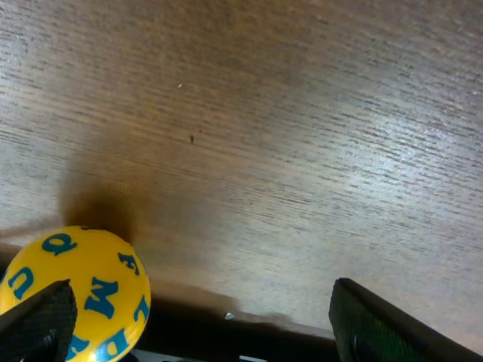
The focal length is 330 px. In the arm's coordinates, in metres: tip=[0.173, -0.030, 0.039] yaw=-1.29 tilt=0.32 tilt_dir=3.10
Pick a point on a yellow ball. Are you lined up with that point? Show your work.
Yellow ball: at (82, 255)
Spot straight below the gripper: (216, 179)
Gap right in the image ≈ -0.052 m
Gap up in the image ≈ -0.020 m
Image right, in the arm's axes = (cos(yaw), sin(yaw)) = (cos(-1.29), sin(-1.29)) = (0.277, -0.961)
Image up, in the arm's axes = (-sin(yaw), cos(yaw)) = (0.961, 0.277)
Move = gap right * image right + gap up * image up = -0.052 * (0.277, -0.961) + (-0.020) * (0.961, 0.277) = (-0.034, 0.044) m
Goal = tip + move = (0.173, -0.030) + (-0.034, 0.044) = (0.139, 0.014) m
Length of the move = sqrt((-0.034)^2 + 0.044^2) = 0.056 m
Lined up (within 0.02 m)? 0.056 >= 0.02, so no
